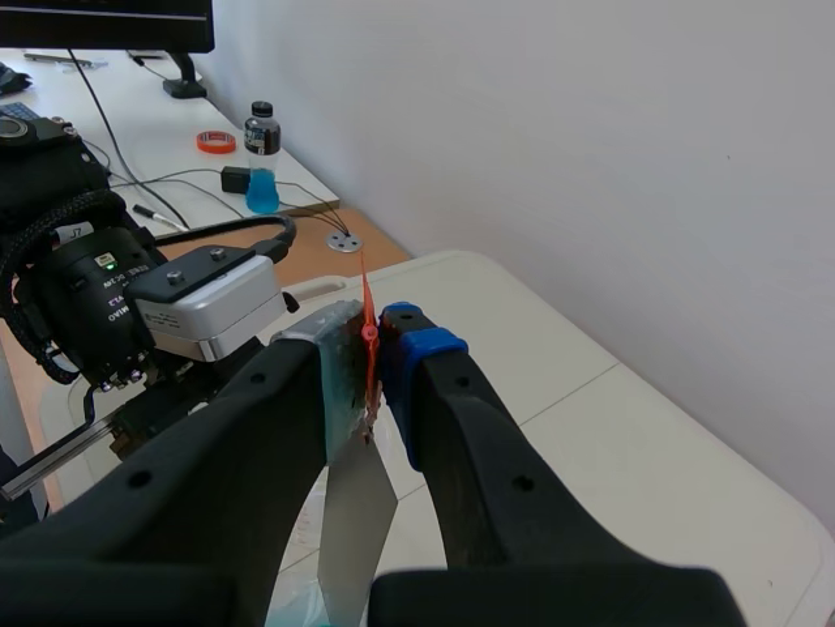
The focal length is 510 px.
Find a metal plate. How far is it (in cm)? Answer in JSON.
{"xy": [341, 242], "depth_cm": 109.0}
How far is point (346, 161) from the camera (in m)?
1.17
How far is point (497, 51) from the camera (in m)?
0.76
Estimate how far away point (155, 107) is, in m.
1.40
